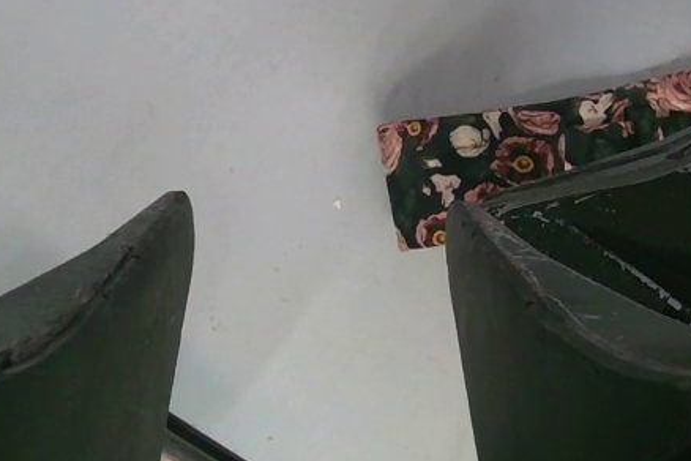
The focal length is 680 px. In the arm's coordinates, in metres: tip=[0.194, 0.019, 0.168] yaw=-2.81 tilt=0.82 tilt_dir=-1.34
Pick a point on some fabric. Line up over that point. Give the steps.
Fabric: pixel (480, 152)
Spot straight below the gripper: (278, 153)
Gap right in the image ≈ 0.082 m
Gap up in the image ≈ 0.002 m
Image right, in the arm's axes = (cos(yaw), sin(yaw)) = (cos(-2.81), sin(-2.81)) = (-0.946, -0.326)
Image up, in the arm's axes = (-sin(yaw), cos(yaw)) = (0.326, -0.946)
Move = gap right × image right + gap up × image up = 0.082 × (-0.946, -0.326) + 0.002 × (0.326, -0.946) = (-0.077, -0.029) m
Target = tip + move = (0.194, 0.019) + (-0.077, -0.029) = (0.117, -0.010) m
Distance to move = √((-0.077)² + (-0.029)²) = 0.082 m
Already lined up (within 0.02 m)? 0.082 ≥ 0.02, so no
